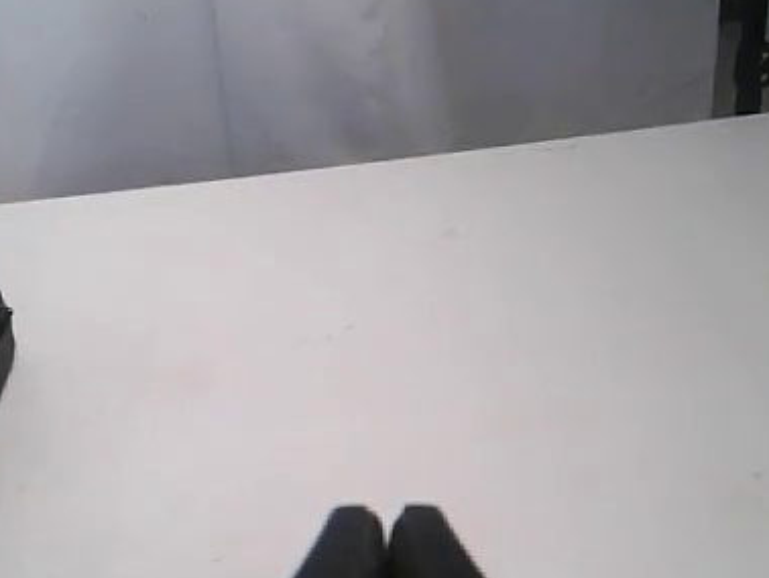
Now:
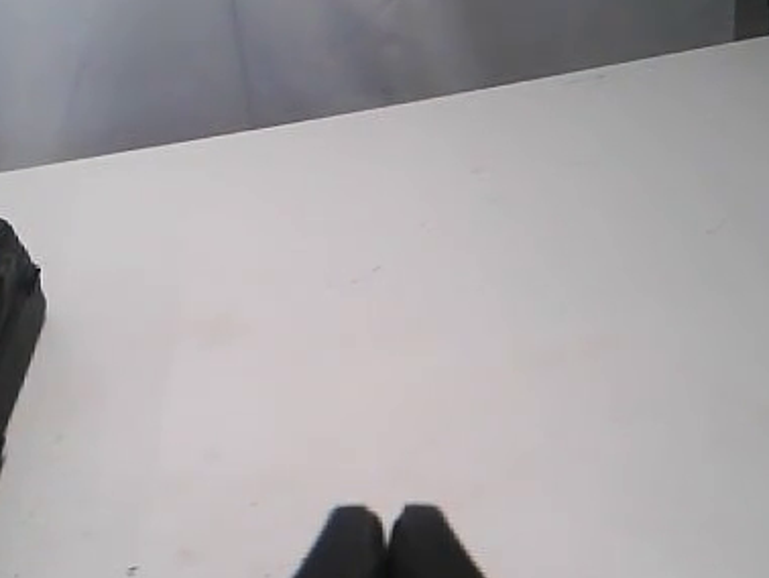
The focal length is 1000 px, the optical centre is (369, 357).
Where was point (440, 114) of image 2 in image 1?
[417, 174]
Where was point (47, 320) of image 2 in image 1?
[16, 364]
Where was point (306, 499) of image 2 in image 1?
[270, 558]
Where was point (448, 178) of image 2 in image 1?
[423, 238]
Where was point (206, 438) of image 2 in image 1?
[173, 490]
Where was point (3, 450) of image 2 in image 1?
out of view
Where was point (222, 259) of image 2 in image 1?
[197, 308]
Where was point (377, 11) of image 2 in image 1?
[359, 67]
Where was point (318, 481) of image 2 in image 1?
[283, 539]
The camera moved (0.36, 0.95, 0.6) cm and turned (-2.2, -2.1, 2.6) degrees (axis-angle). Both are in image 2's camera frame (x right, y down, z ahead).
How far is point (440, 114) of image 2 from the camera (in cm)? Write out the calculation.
Match in image 1: (417, 174)
Lens distortion: small
Without the rotation = (417, 174) rotated by (2.2, 2.1, -2.6) degrees = (445, 131)
Disparity in y = 131 - 114 = 17 px
Pixels from centre = 131 - 357 = -226 px
Depth = (focal length · move down - pixels from centre · move ahead) / disparity = (1000 · 0.95 - (-226) · 0.6) / 17 = (950 - (-135.6)) / 17 = 1085.6 / 17 = 63.9 cm
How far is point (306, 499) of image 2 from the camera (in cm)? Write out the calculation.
Match in image 1: (270, 558)
Lens distortion: small
Without the rotation = (270, 558) rotated by (2.2, 2.1, -2.6) degrees = (316, 521)
Disparity in y = 521 - 499 = 22 px
Pixels from centre = 521 - 357 = 164 px
Depth = (focal length · move down - pixels from centre · move ahead) / disparity = (1000 · 0.95 - 164 · 0.6) / 22 = (950 - 98.4) / 22 = 851.6 / 22 = 38.7 cm
